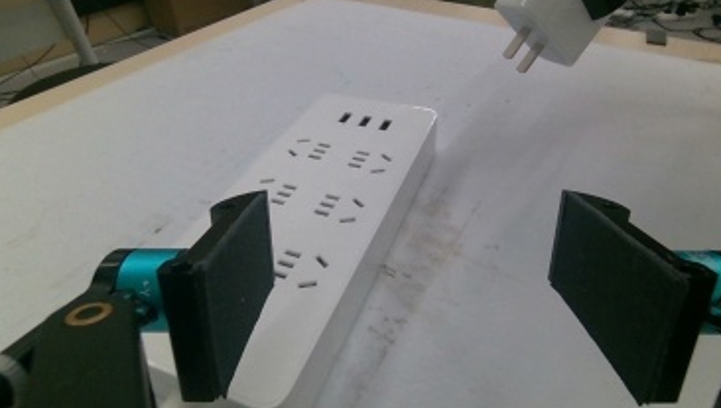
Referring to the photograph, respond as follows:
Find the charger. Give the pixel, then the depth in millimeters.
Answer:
[552,16], 187 millimeters

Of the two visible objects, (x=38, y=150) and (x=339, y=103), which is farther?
(x=38, y=150)

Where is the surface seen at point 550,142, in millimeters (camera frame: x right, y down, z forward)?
(139, -45, 308)

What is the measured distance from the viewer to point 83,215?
0.877 feet

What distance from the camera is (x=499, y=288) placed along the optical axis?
0.691ft

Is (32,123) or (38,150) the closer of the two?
(38,150)

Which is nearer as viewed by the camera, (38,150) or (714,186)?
(714,186)

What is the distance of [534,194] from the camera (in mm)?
264

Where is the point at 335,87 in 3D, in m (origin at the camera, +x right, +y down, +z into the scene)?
(-0.021, -0.104, 0.385)

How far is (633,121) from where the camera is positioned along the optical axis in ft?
1.070

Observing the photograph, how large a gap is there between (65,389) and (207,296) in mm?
25

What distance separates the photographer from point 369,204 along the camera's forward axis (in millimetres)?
219

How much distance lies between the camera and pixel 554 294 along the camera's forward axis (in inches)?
8.12

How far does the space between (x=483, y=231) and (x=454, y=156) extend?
75 mm

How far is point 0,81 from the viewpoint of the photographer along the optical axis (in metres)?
2.044

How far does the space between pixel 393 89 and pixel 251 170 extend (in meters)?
0.182

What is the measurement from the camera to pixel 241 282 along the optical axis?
0.089 meters

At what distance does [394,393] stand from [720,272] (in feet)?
0.422
